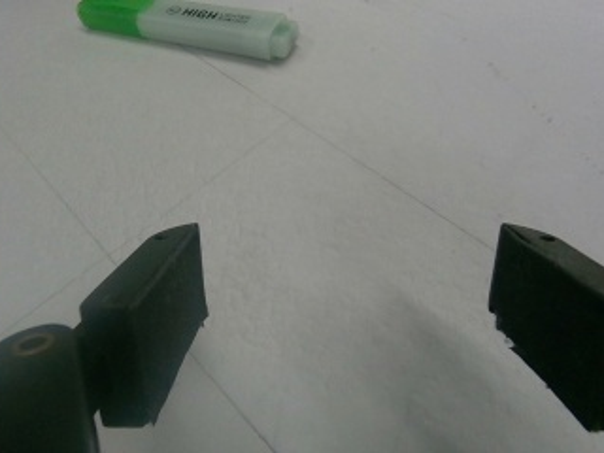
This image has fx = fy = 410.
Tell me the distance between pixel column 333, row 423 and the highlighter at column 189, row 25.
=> 7.5 inches
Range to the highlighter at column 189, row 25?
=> 8.0 inches
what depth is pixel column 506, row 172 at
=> 6.3 inches
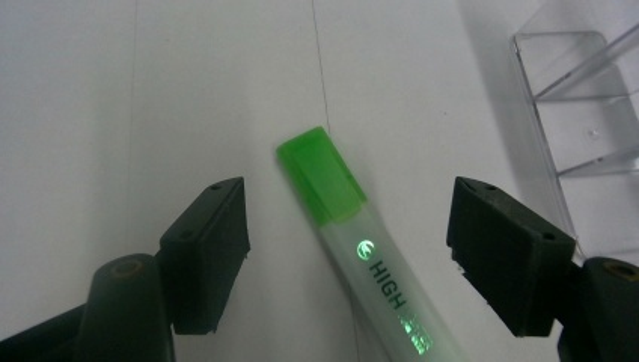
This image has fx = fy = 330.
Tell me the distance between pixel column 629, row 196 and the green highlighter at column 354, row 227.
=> 5.6 inches
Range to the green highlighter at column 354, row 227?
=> 5.2 inches
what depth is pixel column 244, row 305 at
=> 5.3 inches
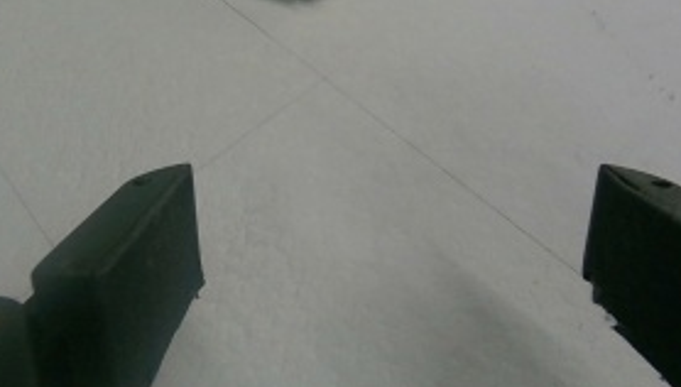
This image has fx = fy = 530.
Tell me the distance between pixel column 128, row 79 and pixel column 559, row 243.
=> 5.6 inches
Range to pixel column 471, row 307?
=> 5.3 inches
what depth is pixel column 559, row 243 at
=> 5.6 inches
